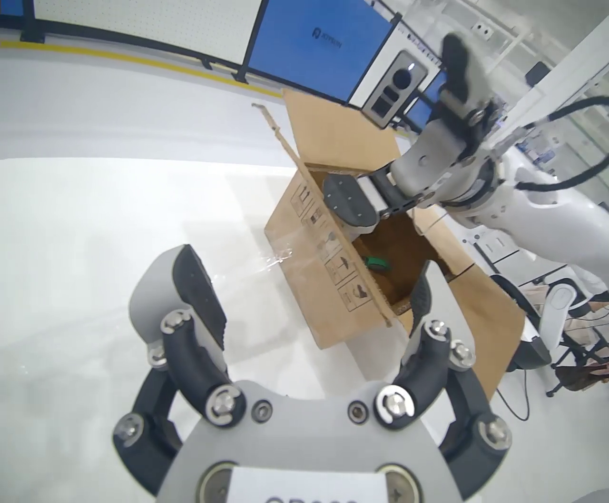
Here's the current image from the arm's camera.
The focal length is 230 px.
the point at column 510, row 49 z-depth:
161.8 inches
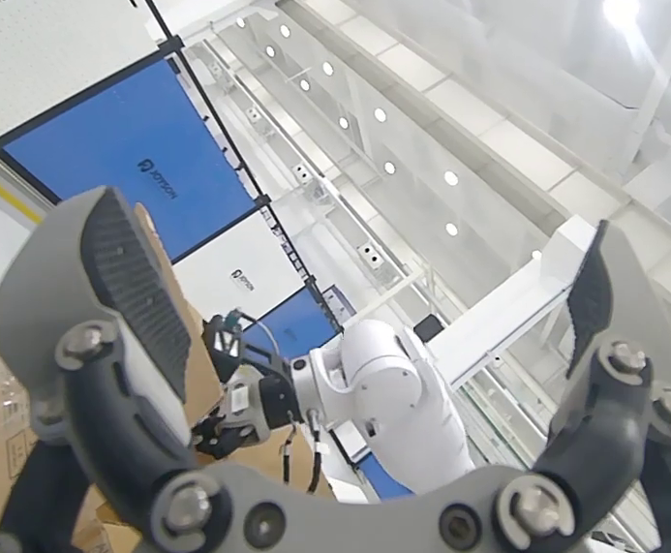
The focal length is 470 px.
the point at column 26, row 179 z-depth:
97.6 inches
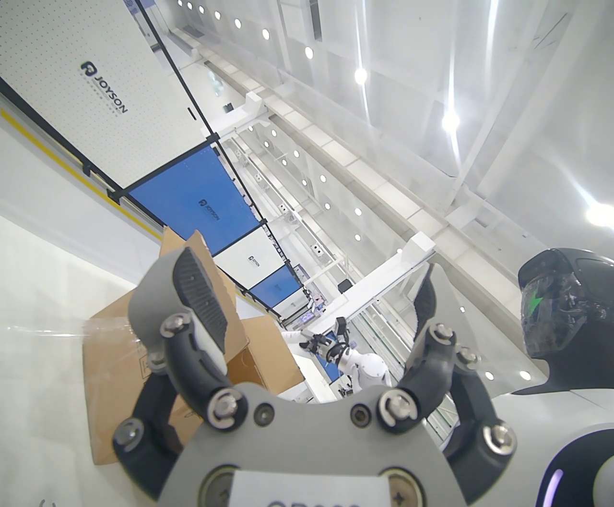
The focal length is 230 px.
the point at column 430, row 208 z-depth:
239.8 inches
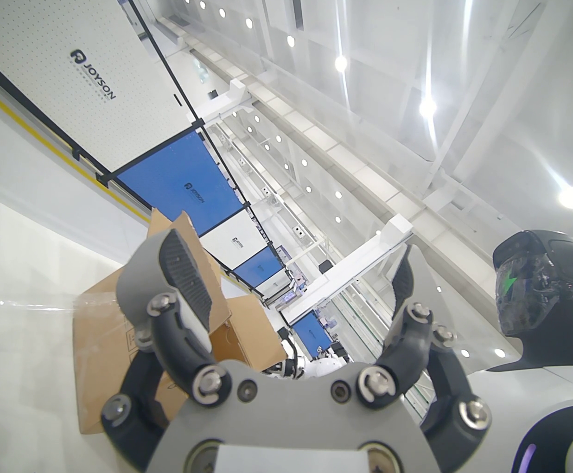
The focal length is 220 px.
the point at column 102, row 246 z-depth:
65.1 inches
